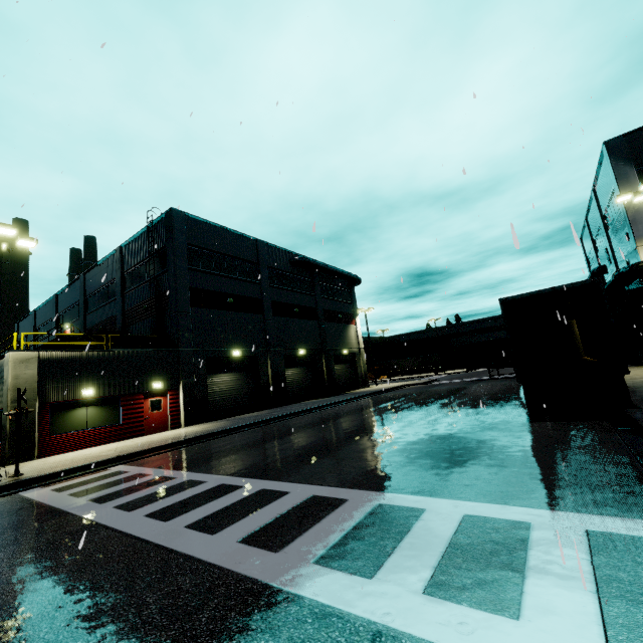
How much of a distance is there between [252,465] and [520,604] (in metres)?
7.54

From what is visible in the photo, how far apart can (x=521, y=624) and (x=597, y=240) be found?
41920 mm

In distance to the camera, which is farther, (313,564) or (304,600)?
(313,564)

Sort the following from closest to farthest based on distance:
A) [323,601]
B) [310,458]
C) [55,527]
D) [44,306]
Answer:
[323,601]
[55,527]
[310,458]
[44,306]

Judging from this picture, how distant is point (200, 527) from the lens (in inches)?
213

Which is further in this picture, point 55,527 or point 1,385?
point 1,385

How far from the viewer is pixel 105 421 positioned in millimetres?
17016

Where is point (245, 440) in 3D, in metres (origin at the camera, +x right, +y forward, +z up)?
(-3.24, 13.75, -5.09)

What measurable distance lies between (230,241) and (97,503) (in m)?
22.1

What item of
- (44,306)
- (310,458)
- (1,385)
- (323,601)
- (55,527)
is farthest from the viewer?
(44,306)

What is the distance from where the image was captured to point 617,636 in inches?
96.4

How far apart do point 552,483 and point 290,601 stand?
462 cm

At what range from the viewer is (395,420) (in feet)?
45.5

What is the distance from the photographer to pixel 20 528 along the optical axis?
21.4ft

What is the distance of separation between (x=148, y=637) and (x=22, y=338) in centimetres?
1782

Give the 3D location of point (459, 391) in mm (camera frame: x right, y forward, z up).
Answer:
(9822, 22859, -4965)

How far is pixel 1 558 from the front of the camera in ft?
17.3

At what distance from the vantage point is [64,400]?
1570 centimetres

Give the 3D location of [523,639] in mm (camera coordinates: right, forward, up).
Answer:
(1591, 2527, -2500)

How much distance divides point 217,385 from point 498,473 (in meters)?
20.3

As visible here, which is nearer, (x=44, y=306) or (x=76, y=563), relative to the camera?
(x=76, y=563)

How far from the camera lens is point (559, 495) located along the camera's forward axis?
4.88m

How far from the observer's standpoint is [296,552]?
426 cm
